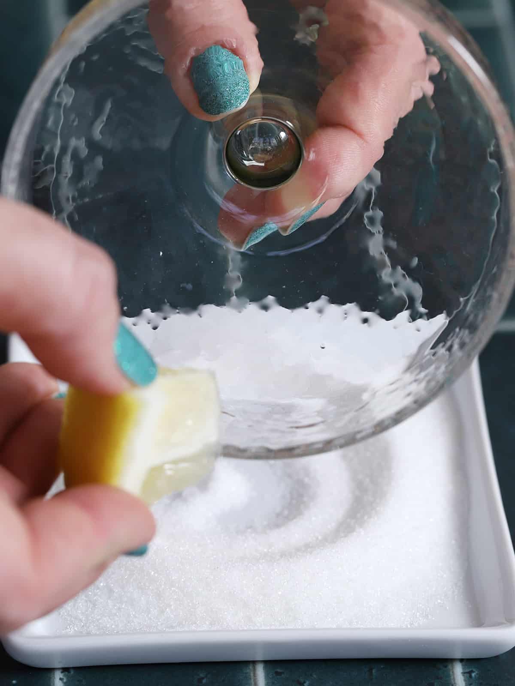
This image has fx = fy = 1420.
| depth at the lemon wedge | 11 in |
